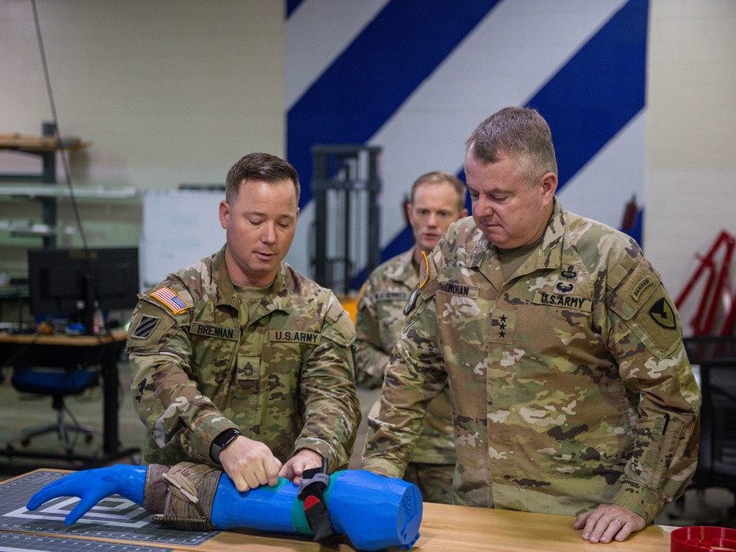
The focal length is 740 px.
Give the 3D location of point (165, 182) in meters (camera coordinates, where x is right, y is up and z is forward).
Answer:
(-2.05, 0.95, 7.50)

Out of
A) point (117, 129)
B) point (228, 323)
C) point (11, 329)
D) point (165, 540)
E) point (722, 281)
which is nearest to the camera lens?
point (165, 540)

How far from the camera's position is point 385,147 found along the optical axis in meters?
6.86

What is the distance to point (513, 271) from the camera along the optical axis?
1.56 metres

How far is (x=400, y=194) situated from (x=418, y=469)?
4.68m

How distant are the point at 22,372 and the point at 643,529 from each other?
444 cm

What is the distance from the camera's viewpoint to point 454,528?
1412 millimetres

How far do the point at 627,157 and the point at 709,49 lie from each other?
1.09 metres

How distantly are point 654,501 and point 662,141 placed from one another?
5486 mm

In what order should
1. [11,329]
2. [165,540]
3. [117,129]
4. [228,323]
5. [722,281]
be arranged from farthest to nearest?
1. [117,129]
2. [722,281]
3. [11,329]
4. [228,323]
5. [165,540]

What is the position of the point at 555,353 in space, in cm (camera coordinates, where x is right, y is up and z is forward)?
(38, -16, 151)

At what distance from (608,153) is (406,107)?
1.84 metres

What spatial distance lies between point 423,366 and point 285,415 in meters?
0.39

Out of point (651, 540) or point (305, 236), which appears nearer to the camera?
point (651, 540)

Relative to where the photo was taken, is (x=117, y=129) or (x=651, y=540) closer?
(x=651, y=540)

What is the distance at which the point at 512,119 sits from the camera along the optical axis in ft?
4.79

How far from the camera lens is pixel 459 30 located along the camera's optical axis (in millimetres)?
6658

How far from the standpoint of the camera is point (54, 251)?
4.46 metres

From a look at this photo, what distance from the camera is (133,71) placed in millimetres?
7496

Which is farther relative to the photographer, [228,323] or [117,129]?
[117,129]

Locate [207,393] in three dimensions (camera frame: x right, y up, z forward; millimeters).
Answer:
(-380, -278, 1752)

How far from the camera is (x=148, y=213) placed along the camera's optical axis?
283 inches

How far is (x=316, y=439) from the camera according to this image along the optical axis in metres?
1.55
